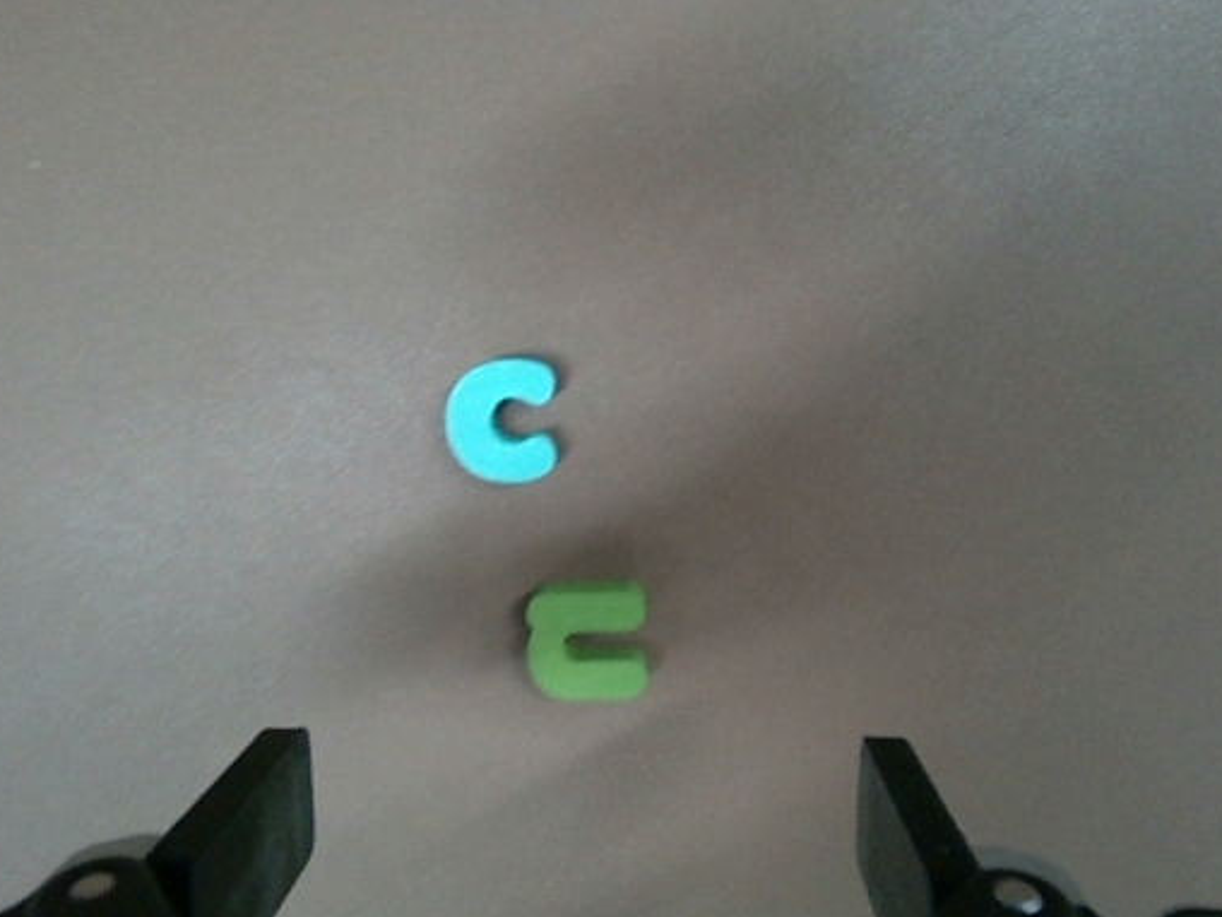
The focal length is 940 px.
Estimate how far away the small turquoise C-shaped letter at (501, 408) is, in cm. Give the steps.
Physical span: about 2.4 cm
Edges: (500, 360), (504, 482)
Span in the image = sqrt((504 - 500)^2 + (482 - 360)^2) = 122 px
Depth = focal length * physical span / span in the image = 940 * 2.4 / 122 = 18.5 cm
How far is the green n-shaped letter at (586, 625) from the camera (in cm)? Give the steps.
Physical span: about 2.4 cm
Edges: (586, 583), (586, 699)
Span in the image = 699 - 583 = 116 px
Depth = focal length * physical span / span in the image = 940 * 2.4 / 116 = 19.4 cm
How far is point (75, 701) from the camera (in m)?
0.20
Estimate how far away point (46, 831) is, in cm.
20.0
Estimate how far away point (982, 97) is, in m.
0.19
